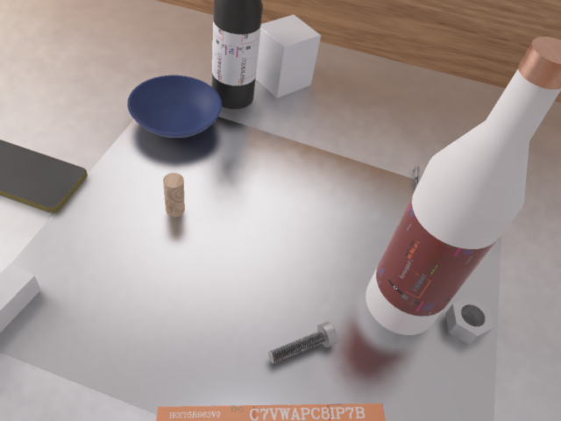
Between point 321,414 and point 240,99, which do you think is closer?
point 321,414

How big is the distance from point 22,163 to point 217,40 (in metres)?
0.274

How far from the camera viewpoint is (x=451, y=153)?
36.6 cm

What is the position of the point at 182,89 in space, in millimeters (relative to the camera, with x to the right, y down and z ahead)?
(-134, -165, 682)

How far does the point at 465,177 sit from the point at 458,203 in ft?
0.065

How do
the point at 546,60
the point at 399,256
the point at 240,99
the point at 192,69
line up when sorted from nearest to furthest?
the point at 546,60
the point at 399,256
the point at 240,99
the point at 192,69

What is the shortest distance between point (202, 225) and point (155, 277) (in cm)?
8.2

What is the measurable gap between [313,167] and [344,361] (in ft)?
0.846

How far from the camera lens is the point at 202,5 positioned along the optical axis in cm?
95.8

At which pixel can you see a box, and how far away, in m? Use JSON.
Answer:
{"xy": [287, 55], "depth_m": 0.671}

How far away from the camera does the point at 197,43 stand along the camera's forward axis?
0.785m

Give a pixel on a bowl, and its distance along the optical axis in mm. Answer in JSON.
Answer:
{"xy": [174, 105], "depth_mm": 676}

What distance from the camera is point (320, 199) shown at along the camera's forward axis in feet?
1.984

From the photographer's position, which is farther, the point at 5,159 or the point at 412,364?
the point at 5,159

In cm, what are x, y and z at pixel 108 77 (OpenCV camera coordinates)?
(-24.3, -18.8, 70.3)

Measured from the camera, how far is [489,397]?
470mm

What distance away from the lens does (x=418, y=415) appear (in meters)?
0.451

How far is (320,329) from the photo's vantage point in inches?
18.85

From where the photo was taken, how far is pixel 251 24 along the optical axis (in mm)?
602
